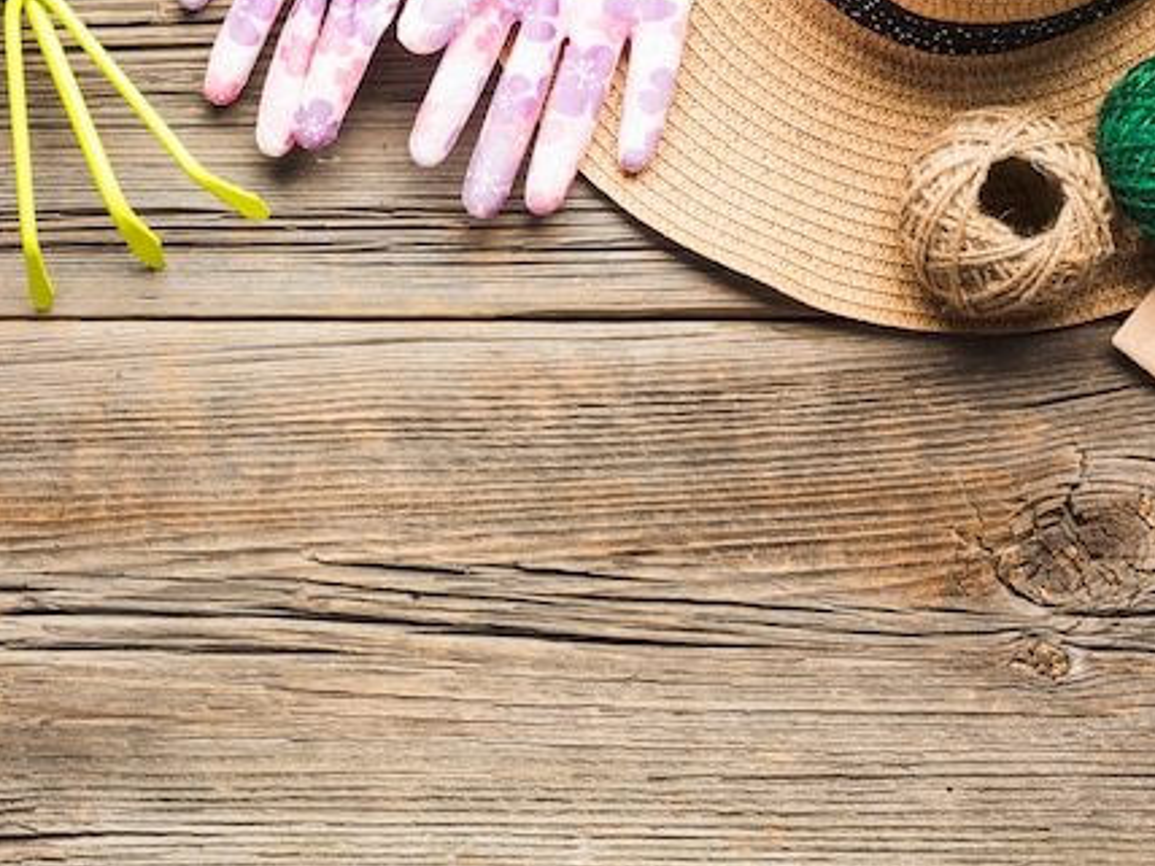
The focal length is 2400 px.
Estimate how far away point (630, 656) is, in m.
1.014
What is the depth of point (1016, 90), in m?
0.974
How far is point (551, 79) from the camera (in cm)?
99.7
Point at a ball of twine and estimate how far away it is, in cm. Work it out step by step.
Location: (1005, 214)
Edge pixels: (921, 279), (1091, 149)
Size in the image = √((1091 - 921)² + (279 - 149)²) = 214 px
Physical size ≈ 8.2 cm
Distance from the camera = focal length · physical size / size in the image = 2400 · 8.2 / 214 = 92.0 cm
